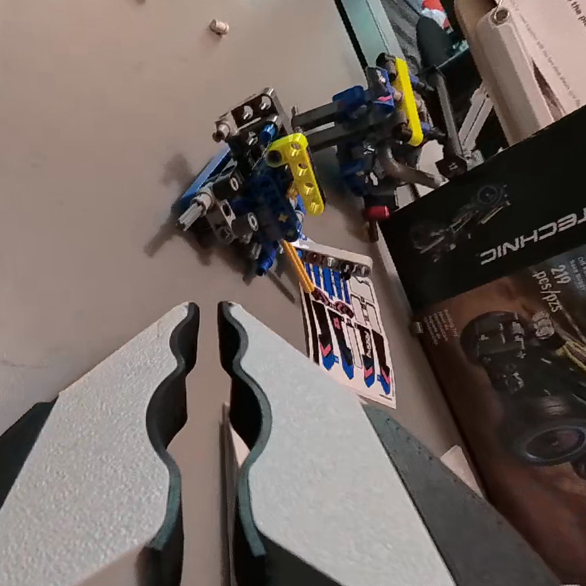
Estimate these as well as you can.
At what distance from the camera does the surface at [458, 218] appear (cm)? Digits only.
34.4
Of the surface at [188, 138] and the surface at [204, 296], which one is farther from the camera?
surface at [188, 138]
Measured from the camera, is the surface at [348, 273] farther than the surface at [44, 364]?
yes
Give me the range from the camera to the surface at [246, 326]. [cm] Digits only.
11.9
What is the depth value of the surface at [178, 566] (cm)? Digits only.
12.4
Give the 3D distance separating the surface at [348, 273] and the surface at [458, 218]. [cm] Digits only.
12.7
